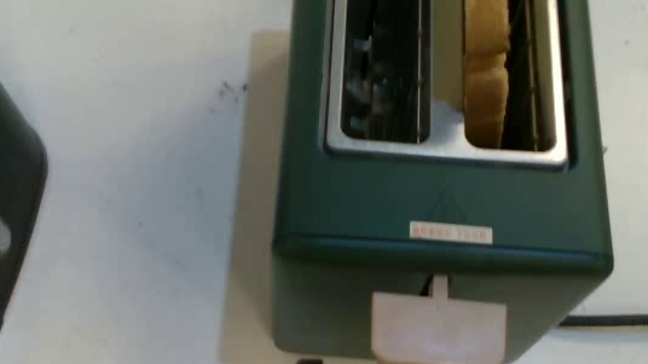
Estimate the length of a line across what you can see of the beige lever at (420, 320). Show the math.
Real span ≈ 5.0 cm
Endpoints: (371, 316), (506, 329)
Span in the image = √((506 − 371)² + (329 − 316)²) = 136 px
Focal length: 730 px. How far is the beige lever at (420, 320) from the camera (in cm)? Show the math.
Distance from the camera = focal length × real span ÷ span in the image = 730 × 5.0 ÷ 136 = 26.8 cm
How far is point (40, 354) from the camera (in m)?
0.401
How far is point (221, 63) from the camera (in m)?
0.483
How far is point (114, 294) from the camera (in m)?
0.417
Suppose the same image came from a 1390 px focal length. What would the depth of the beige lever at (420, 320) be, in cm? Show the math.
Distance from the camera = focal length × real span ÷ span in the image = 1390 × 5.0 ÷ 136 = 51.1 cm
